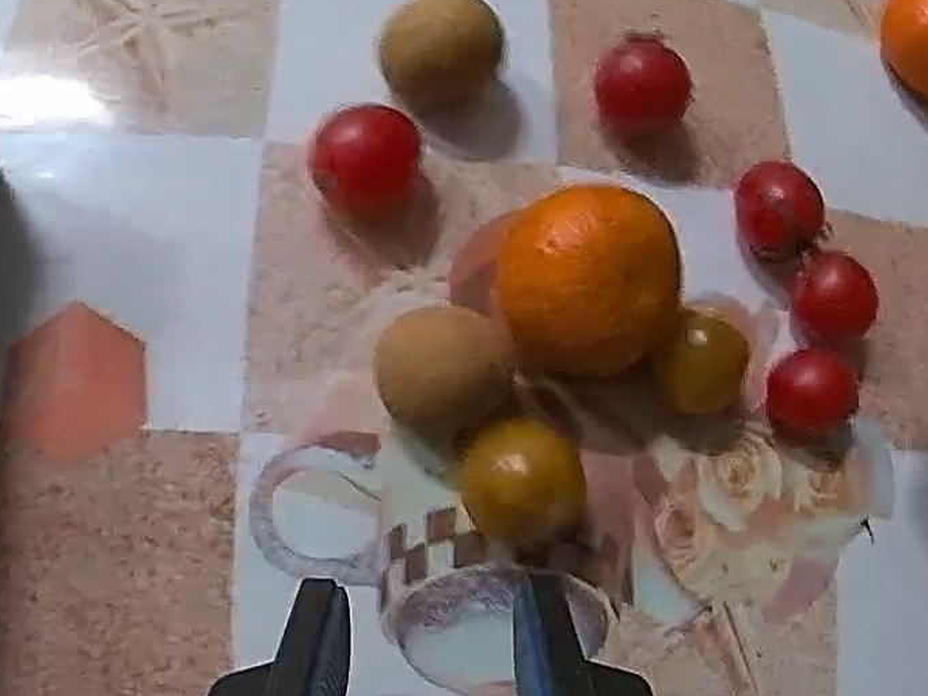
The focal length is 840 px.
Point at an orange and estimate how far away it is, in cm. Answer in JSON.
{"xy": [586, 285], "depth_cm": 14.5}
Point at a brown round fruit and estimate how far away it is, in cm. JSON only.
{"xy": [442, 364], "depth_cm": 14.7}
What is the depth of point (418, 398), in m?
0.146
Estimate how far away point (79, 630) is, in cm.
14.3
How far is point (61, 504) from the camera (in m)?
0.148
